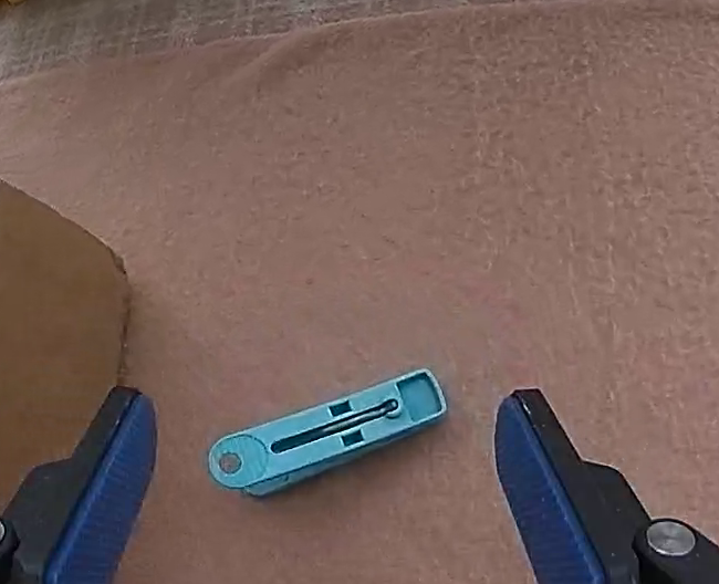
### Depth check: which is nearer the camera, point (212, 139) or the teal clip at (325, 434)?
The teal clip at (325, 434)

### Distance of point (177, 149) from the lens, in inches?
8 inches

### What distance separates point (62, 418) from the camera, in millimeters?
155 millimeters

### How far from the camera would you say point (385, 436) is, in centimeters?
15 centimeters

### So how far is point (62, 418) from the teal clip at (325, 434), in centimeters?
7 centimeters

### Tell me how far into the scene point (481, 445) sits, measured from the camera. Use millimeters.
162 millimeters

